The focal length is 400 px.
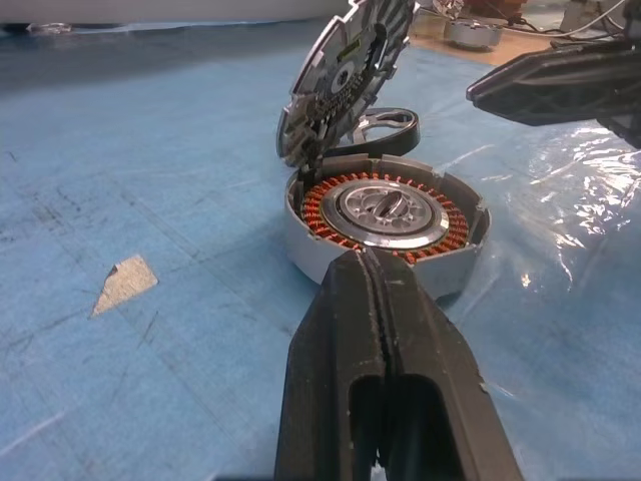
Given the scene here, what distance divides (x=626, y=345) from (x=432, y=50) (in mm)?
560

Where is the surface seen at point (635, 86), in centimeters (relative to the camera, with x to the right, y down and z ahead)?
(13.7, -6.7, 16.9)

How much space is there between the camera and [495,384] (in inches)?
5.67

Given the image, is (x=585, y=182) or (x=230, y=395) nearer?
(x=230, y=395)

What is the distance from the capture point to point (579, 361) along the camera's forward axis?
0.155 metres

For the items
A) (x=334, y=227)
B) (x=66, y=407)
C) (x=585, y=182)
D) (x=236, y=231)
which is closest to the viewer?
(x=66, y=407)

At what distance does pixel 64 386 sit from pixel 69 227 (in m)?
0.099

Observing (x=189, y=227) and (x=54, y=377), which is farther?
(x=189, y=227)

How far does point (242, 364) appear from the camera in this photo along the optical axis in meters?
0.143

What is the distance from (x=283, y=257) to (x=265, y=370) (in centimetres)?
6.5

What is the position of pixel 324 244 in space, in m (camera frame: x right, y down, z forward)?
(0.002, 0.001, 0.153)

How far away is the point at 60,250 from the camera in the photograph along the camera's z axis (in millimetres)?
186

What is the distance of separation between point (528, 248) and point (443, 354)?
0.178 metres

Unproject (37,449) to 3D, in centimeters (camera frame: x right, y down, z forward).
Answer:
(-8.3, 6.1, 11.5)

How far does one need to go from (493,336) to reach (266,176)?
6.50 inches

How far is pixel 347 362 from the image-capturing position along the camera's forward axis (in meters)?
0.060

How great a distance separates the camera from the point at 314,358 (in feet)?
0.213

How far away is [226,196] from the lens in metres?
0.235

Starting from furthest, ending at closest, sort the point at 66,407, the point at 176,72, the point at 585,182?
the point at 176,72
the point at 585,182
the point at 66,407

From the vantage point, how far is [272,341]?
0.153 meters

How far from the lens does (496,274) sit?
195mm

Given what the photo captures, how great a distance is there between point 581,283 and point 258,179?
0.621 feet

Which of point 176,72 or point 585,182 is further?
point 176,72
